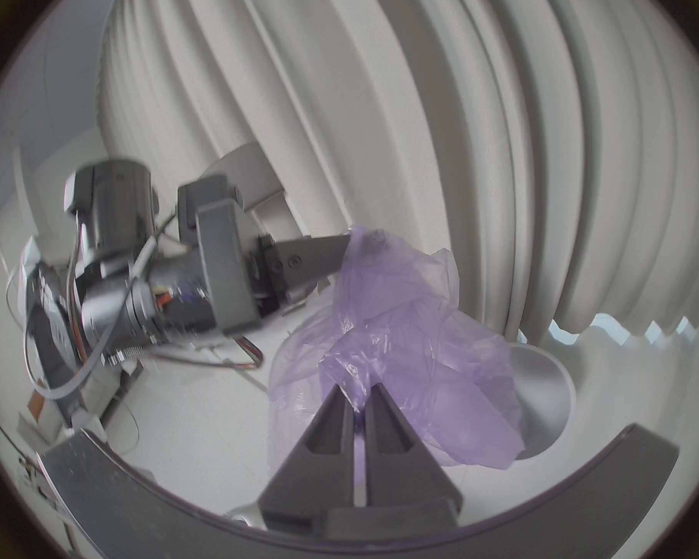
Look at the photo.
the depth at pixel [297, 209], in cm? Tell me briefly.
Relative to the camera, pixel [297, 209] sits at a depth of 59.8 cm.
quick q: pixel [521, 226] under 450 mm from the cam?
yes
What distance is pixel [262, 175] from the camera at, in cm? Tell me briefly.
The z-distance from the camera to pixel [262, 175] is 55.5 cm.
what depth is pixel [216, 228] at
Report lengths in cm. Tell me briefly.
From where the picture was taken, pixel [216, 228] is about 6.3 cm away.
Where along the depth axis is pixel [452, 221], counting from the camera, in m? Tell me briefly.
The depth of pixel [452, 221] is 0.350 m.
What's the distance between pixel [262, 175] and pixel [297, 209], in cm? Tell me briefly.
Straight-line distance, pixel [262, 175] to pixel [297, 209]: 16.3 cm.
